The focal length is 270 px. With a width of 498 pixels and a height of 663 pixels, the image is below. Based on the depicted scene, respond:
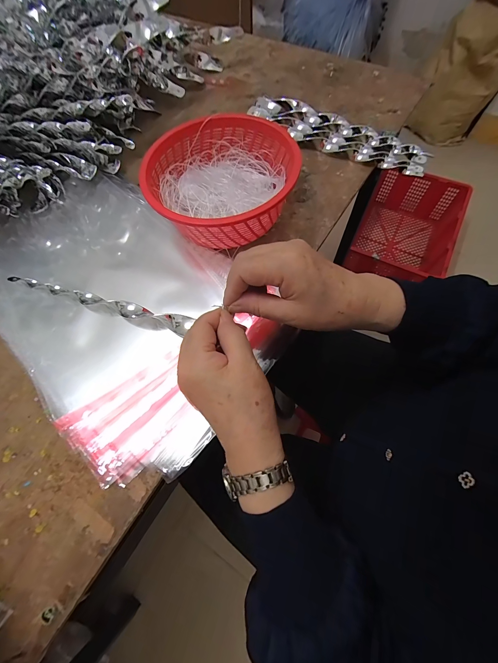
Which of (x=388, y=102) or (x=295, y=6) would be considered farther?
(x=295, y=6)

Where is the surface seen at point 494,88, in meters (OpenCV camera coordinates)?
(1.162, -1.149, 1.279)

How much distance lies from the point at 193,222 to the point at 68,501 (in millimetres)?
294

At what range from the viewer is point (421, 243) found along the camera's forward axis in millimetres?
1213

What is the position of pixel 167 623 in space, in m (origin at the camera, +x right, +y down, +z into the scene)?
(-0.257, 0.927, 0.866)

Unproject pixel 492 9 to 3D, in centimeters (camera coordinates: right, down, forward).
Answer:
(97.9, -129.8, 108.7)

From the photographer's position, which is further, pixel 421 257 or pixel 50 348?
pixel 421 257

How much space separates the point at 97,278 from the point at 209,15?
1.018m

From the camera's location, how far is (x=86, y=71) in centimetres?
37.2

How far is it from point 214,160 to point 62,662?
103.3 cm

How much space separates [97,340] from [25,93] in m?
0.373

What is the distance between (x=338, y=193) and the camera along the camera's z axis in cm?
38.7

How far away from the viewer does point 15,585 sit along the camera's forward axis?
0.234m

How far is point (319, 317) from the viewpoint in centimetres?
22.1

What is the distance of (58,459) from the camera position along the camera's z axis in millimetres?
272

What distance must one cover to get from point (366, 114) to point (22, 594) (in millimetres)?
736

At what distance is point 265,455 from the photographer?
0.196 metres

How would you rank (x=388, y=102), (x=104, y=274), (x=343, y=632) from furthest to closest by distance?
(x=388, y=102) → (x=104, y=274) → (x=343, y=632)

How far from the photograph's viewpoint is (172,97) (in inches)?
19.04

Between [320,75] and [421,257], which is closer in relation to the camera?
[320,75]

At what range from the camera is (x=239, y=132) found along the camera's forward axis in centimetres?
35.5

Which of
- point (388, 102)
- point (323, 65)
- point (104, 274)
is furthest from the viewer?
point (323, 65)

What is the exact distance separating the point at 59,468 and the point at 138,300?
191mm
